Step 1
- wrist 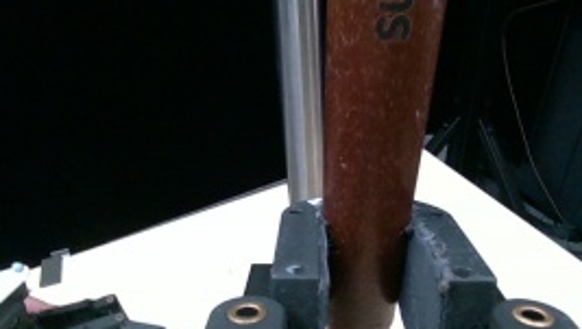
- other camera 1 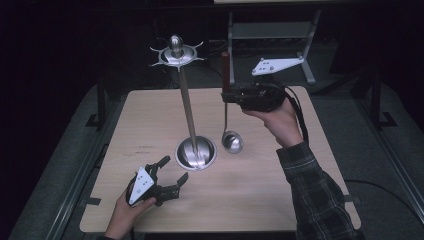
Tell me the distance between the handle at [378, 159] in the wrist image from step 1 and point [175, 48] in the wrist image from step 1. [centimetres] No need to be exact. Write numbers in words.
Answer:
ninety-six centimetres
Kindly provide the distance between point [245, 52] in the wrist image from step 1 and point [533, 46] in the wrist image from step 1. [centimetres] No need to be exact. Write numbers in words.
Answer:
seventy-eight centimetres
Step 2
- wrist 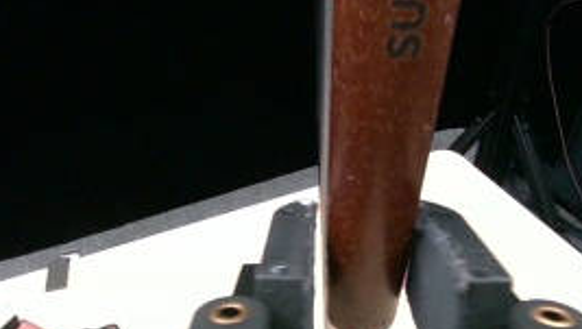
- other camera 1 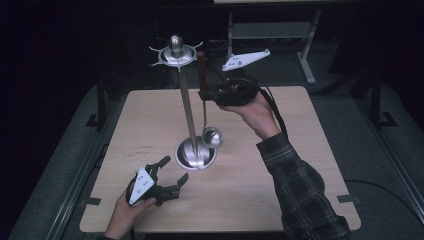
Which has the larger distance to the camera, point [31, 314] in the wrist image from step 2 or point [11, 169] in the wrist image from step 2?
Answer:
point [11, 169] in the wrist image from step 2
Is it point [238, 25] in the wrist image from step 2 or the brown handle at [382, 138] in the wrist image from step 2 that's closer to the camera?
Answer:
the brown handle at [382, 138] in the wrist image from step 2
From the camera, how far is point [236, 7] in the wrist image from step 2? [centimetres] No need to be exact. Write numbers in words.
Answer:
ninety-three centimetres
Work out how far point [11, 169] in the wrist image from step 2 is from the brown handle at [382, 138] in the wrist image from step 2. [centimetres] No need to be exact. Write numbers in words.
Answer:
ninety-nine centimetres
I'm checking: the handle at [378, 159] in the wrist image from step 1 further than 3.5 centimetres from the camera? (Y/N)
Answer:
Y
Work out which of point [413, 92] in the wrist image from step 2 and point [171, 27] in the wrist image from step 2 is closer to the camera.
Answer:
point [413, 92] in the wrist image from step 2
